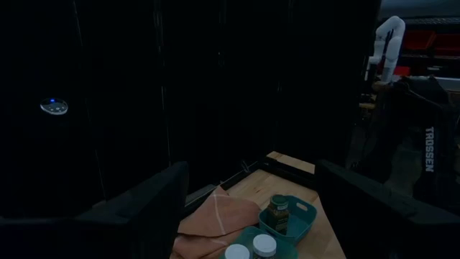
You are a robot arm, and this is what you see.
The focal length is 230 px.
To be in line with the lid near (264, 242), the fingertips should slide 2.0in to the right.
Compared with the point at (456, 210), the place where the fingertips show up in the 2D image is higher.
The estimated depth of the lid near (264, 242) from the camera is 17.6in.
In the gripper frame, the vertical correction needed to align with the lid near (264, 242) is 11.7in down.
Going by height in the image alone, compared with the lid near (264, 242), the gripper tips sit higher.
